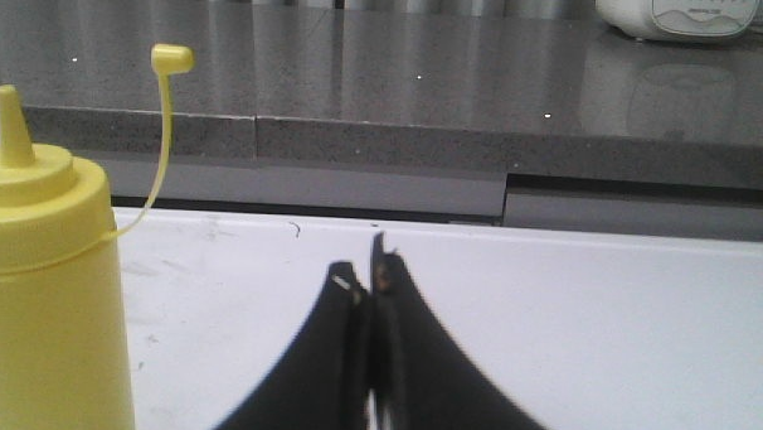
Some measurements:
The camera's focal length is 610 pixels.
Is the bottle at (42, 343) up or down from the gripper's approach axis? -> down
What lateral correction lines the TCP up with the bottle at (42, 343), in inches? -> left 4.7 in
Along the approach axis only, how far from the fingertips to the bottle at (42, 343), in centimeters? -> around 9.5 cm
